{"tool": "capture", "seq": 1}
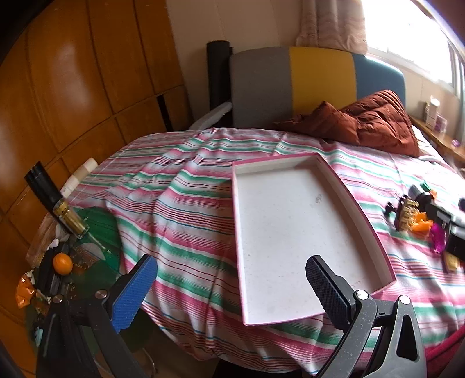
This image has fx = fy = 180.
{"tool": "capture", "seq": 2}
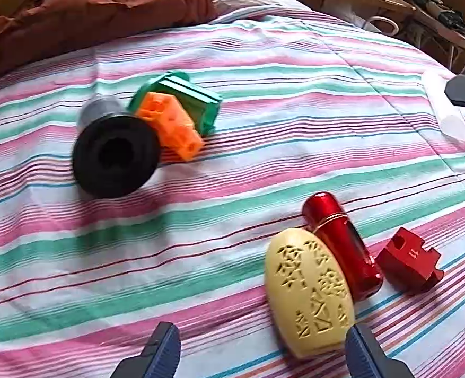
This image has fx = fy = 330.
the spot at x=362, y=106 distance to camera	33.9 cm
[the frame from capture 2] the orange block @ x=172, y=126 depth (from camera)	20.1 cm
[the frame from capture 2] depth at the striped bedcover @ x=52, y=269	16.3 cm
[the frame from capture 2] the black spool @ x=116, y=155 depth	19.2 cm
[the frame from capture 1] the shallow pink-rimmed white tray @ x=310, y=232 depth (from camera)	23.6 cm
